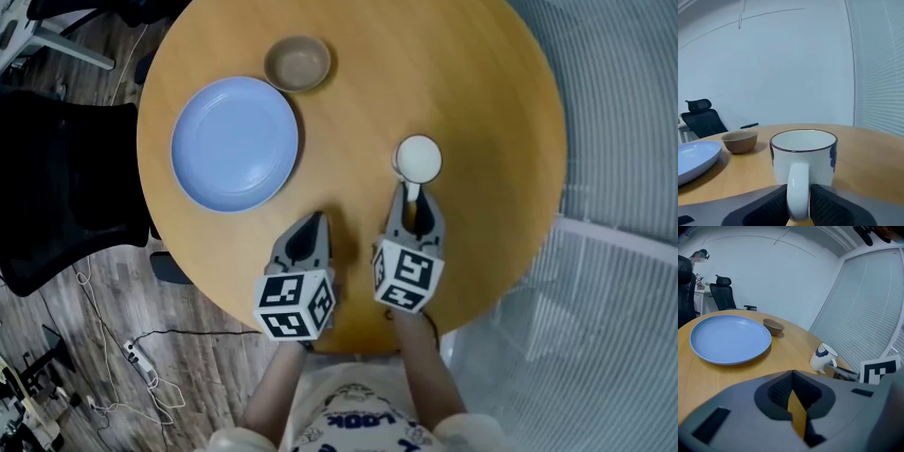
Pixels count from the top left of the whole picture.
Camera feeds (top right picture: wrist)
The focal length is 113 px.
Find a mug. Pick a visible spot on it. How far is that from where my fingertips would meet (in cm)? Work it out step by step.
Where the fingertips would meet: at (795, 180), depth ≈ 10.7 cm
Mug: at (805, 154), depth ≈ 8.7 cm
Forward = object depth - fingertip depth = 8.7 - 10.7 = -2.0 cm
Right of the fingertips ≈ 0.9 cm
Down from the fingertips ≈ -3.2 cm
Straight-line distance = sqrt(forward^2 + right^2 + down^2) = sqrt((-2.0)^2 + 0.9^2 + (-3.2)^2) = 3.9 cm
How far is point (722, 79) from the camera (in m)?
1.293
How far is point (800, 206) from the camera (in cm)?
6.6
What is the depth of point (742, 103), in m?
1.350
